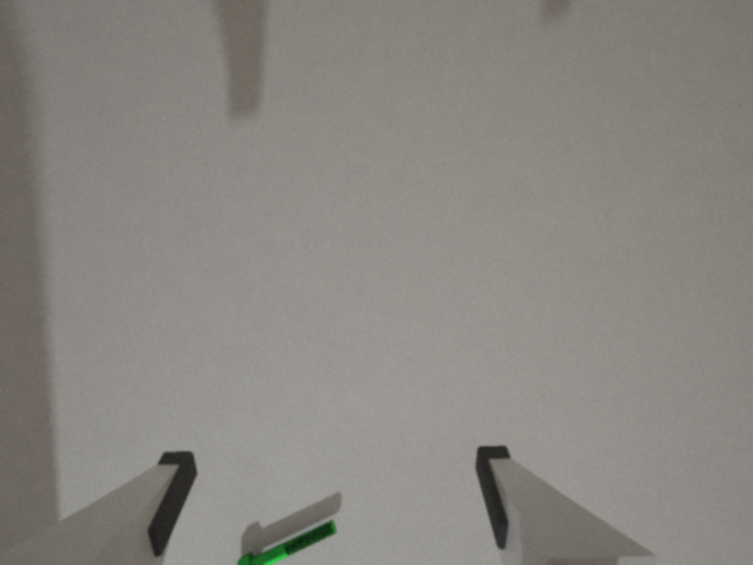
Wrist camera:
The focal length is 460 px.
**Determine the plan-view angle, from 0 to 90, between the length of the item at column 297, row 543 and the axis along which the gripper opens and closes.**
22°

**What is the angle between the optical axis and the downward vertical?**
19°

